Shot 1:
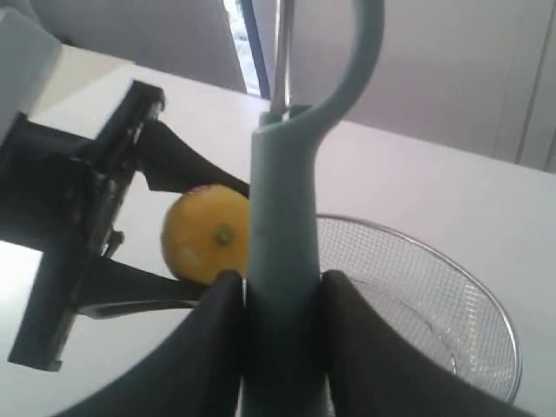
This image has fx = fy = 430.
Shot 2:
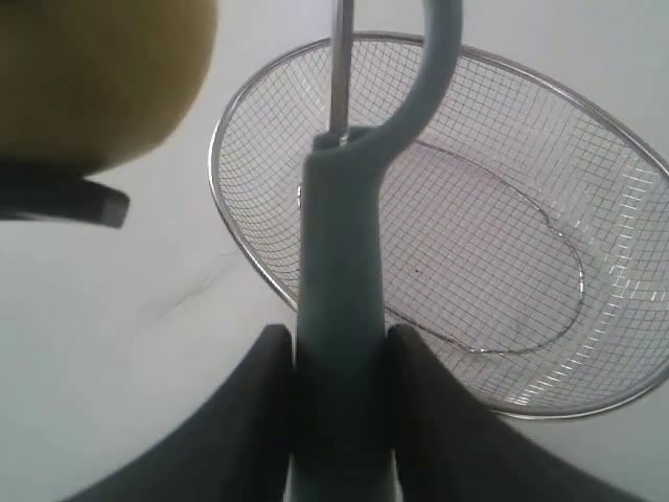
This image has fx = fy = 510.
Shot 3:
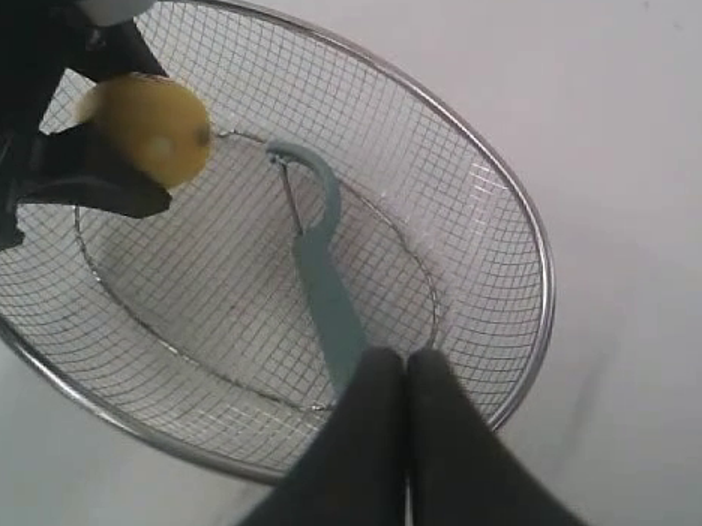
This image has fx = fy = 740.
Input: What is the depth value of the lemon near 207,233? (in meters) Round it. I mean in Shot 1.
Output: 0.22
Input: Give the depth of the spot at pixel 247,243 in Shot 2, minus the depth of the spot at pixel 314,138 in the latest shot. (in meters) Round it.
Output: -0.11
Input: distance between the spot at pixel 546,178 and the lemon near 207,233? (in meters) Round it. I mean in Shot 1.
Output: 0.59
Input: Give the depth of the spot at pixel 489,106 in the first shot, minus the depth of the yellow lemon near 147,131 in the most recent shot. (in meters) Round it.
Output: 0.84
